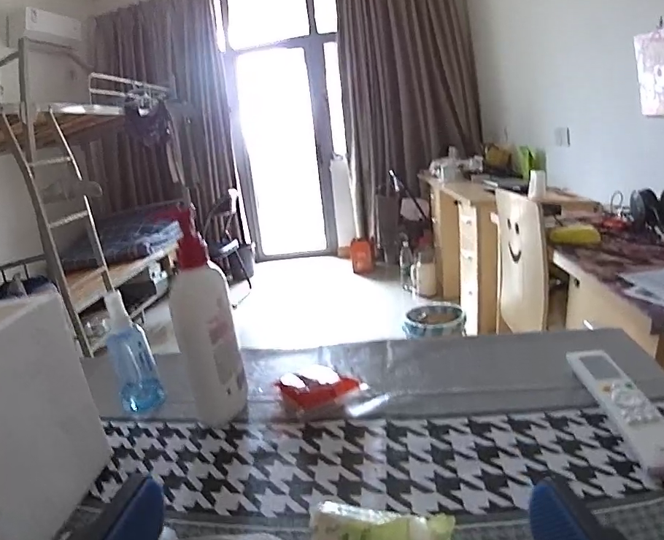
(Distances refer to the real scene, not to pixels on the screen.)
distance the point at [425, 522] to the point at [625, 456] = 19.1 centimetres.
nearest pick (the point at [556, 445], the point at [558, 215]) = The point at [556, 445].
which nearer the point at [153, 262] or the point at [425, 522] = The point at [425, 522].
